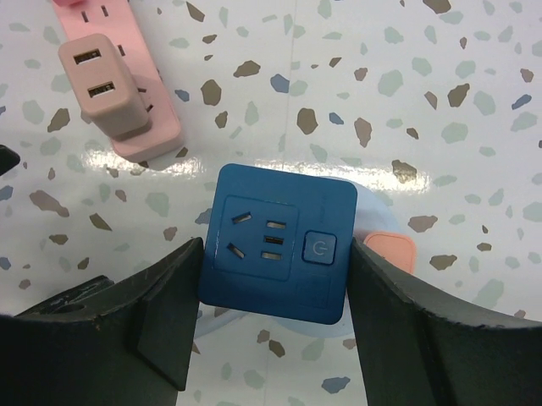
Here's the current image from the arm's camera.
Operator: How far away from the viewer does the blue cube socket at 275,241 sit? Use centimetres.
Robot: about 13.4 centimetres
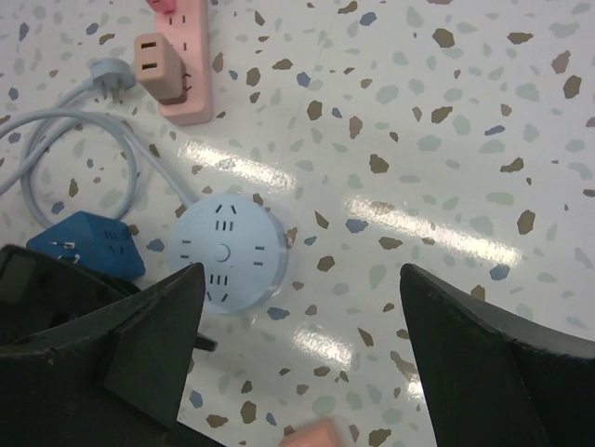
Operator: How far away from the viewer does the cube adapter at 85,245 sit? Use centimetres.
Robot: about 29.6 centimetres
